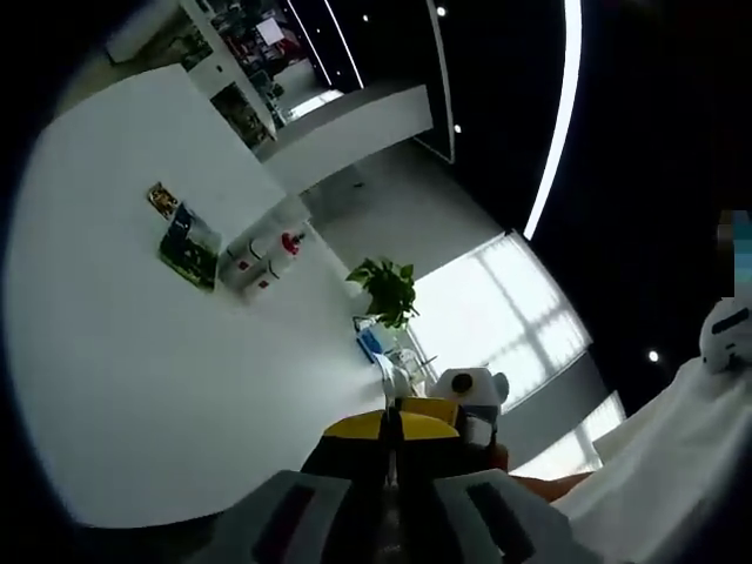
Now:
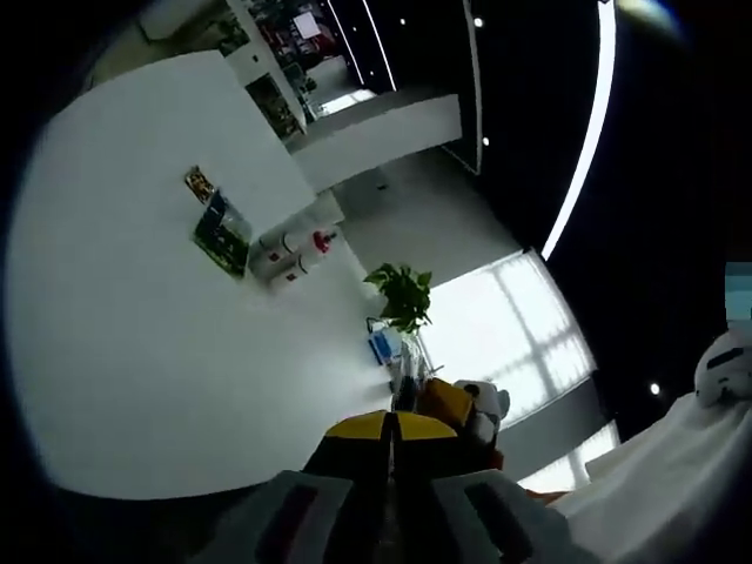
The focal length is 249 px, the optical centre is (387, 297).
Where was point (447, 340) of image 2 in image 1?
[437, 328]
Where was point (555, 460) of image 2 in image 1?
[562, 435]
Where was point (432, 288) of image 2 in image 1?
[417, 280]
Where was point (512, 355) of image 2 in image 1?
[507, 337]
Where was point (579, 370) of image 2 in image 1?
[575, 345]
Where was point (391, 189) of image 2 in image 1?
[367, 185]
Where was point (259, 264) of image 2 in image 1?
[228, 274]
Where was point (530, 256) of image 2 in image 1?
[512, 238]
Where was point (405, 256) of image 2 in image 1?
[385, 249]
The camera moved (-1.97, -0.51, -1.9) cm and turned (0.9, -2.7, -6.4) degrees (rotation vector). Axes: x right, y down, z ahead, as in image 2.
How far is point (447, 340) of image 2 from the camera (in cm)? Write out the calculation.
In image 1: (437, 328)
Lens distortion: small
Corrected for the turn = (437, 328) rotated by (-0.9, 2.7, 6.4) degrees = (445, 338)
Parallax in x = 445 - 447 = -2 px, too small to triangulate
Estimated depth: about 254.7 cm
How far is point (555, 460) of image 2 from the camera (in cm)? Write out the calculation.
In image 1: (562, 435)
Lens distortion: too large to triangulate
Estimated depth: about 178.0 cm
